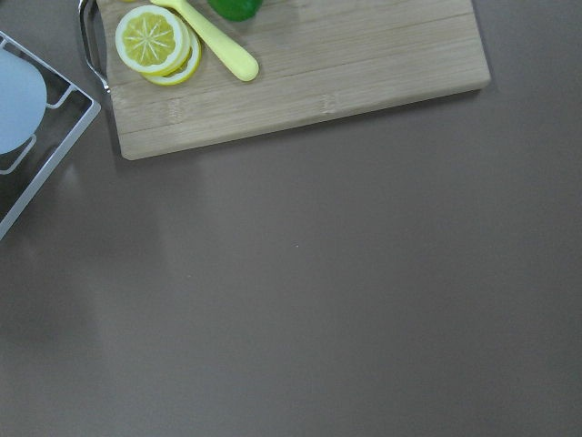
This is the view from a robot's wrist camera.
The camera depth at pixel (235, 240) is 37.7 cm.
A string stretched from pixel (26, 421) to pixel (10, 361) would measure 5.4 cm.
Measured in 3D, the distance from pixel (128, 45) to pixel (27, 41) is 11.7 cm.
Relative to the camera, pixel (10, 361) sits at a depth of 37.3 cm.
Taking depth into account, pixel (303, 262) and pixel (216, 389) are 13.3 cm apart.
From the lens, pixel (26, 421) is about 37.0 cm away.
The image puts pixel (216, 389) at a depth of 36.9 cm.
